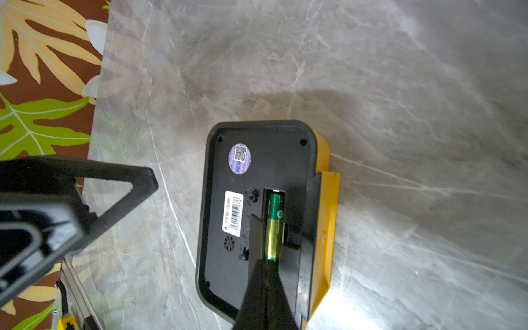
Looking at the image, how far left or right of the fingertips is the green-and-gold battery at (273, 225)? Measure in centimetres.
right: 0.7
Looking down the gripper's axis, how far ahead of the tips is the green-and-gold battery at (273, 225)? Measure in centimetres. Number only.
3.4
